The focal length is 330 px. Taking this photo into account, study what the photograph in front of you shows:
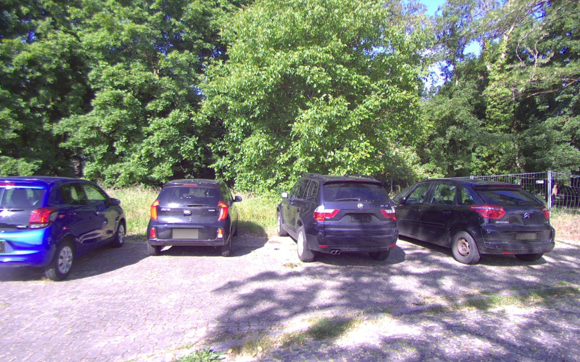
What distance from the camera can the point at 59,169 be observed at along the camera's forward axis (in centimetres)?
1861

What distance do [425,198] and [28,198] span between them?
768 cm

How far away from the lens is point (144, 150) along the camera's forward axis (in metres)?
17.0

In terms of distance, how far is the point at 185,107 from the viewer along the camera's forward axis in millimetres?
17913

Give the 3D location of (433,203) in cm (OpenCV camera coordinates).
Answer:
(323, 48, 759)

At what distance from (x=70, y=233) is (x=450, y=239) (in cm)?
705

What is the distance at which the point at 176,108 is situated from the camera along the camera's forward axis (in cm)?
1662

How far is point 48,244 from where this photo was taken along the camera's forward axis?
4.61 m

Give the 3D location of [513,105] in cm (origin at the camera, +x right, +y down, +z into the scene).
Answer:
(2191, -711, 3322)

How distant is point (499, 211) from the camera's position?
6.36m

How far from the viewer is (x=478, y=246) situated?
21.0 feet

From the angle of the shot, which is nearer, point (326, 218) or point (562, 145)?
point (326, 218)

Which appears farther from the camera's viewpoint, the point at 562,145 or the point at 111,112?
the point at 562,145

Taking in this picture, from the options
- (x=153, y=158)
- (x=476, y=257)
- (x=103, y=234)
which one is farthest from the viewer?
(x=153, y=158)

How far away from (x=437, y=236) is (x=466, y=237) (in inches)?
39.1

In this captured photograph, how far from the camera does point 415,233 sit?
8133 millimetres

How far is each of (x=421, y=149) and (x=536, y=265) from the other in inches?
1040

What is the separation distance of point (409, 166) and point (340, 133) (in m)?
10.9

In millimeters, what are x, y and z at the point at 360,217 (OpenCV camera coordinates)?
(1271, 635, 6021)

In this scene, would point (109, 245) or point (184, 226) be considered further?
point (109, 245)

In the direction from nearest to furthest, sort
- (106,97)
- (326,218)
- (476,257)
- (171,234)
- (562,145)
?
(326,218) → (171,234) → (476,257) → (106,97) → (562,145)

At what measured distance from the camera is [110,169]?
56.5 ft

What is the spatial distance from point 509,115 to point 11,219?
1569 inches
